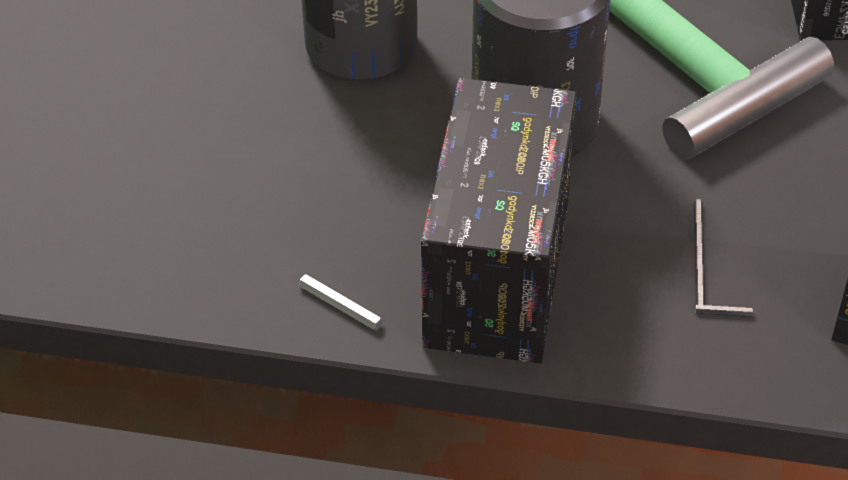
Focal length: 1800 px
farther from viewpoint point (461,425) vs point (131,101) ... point (461,425)
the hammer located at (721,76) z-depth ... 103.6 cm
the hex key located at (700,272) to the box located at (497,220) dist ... 14.3 cm
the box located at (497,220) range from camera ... 87.9 cm
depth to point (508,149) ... 91.1 cm
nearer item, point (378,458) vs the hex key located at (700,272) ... the hex key located at (700,272)
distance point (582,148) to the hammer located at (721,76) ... 9.3 cm
